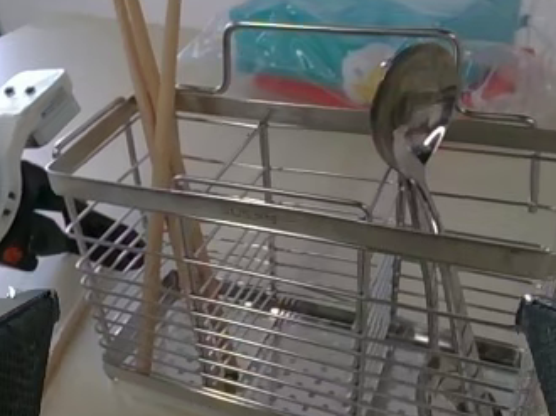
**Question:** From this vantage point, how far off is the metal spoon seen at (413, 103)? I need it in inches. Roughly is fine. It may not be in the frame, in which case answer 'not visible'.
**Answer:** 10 inches.

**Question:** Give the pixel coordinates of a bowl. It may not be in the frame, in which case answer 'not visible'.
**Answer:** not visible

